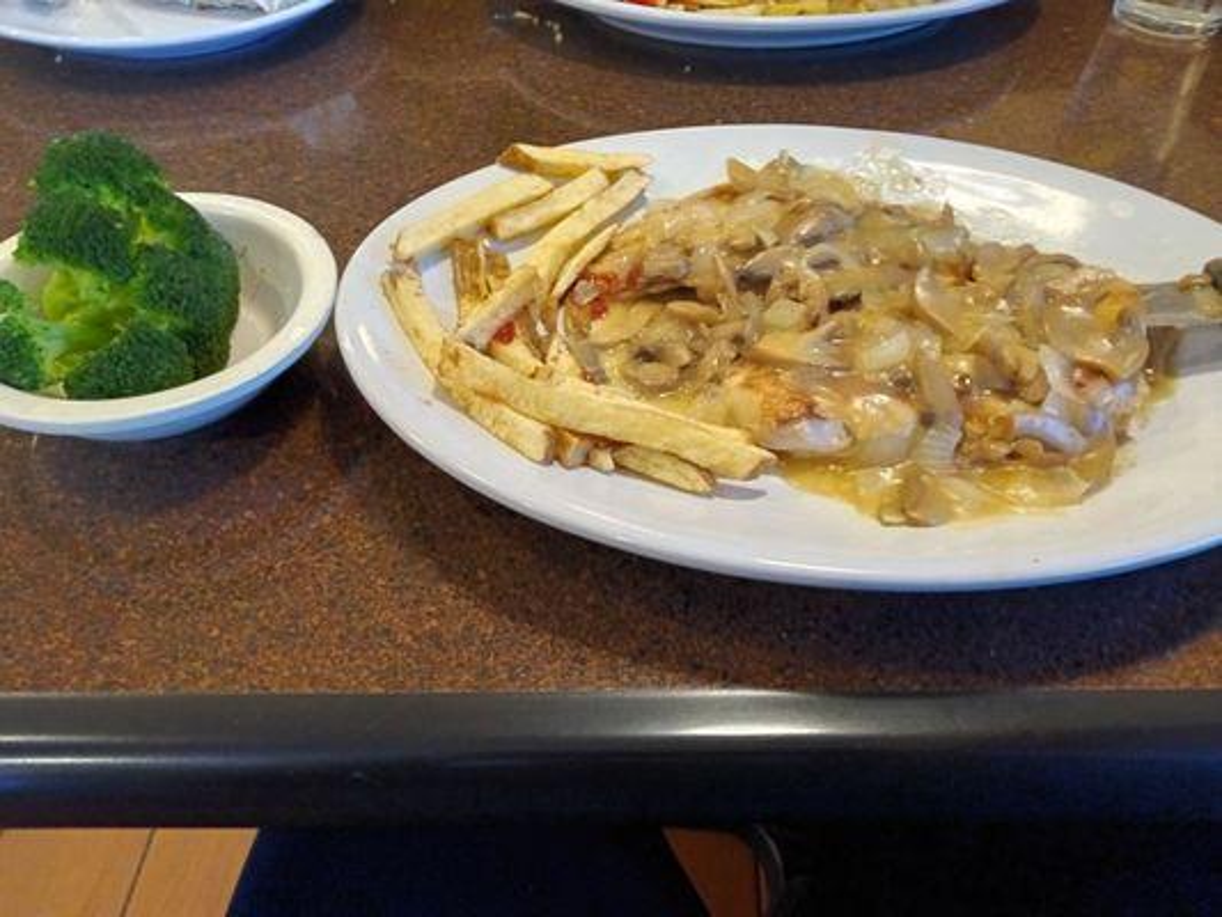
longest side of the french fry seen at (x=604, y=413) = 10.4 centimeters.
the steamed broccoli floret seen at (x=191, y=301) width across = 4.3 centimeters.
the sliced mushroom seen at (x=1097, y=322) distance from viewpoint = 60.2 centimeters.
the pile of french fries aperture needed = 11.9 centimeters.
the french fry seen at (x=604, y=413) physical width = 1.3 centimeters.
width across the sliced mushroom seen at (x=1097, y=322) = 3.1 centimeters.
